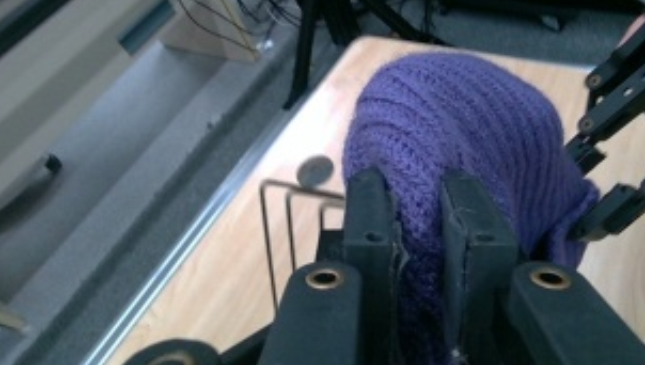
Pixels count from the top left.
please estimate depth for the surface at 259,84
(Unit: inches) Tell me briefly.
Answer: Maybe 65.1 in.
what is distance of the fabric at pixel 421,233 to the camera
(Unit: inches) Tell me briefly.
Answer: 3.6 in or so.
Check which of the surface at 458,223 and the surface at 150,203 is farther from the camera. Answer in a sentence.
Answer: The surface at 150,203 is the farther one.
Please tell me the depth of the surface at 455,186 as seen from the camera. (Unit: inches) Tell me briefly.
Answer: About 3.6 in from the camera.
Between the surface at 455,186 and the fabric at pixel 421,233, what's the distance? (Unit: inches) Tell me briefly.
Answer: Looks like 0.5 in.
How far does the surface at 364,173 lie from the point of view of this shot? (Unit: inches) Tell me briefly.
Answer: Roughly 4.1 in from the viewpoint.
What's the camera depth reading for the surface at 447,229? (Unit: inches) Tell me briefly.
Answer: 3.5 in from the camera.
